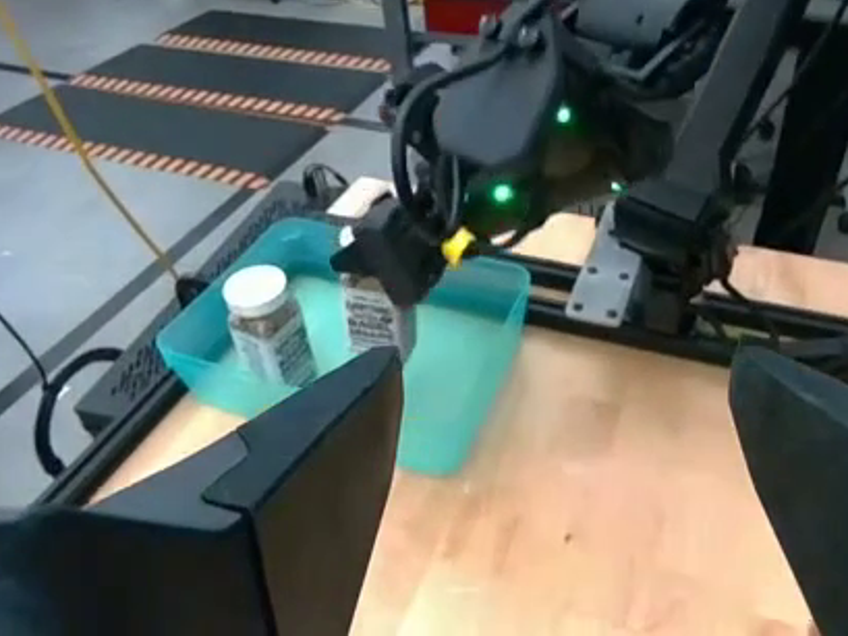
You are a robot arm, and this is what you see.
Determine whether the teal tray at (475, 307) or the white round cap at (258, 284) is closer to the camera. the white round cap
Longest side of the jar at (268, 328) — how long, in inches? 3.6 in
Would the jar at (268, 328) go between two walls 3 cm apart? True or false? false
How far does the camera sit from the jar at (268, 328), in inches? 19.6 in
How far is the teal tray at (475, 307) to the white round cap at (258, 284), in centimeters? 19.8 cm
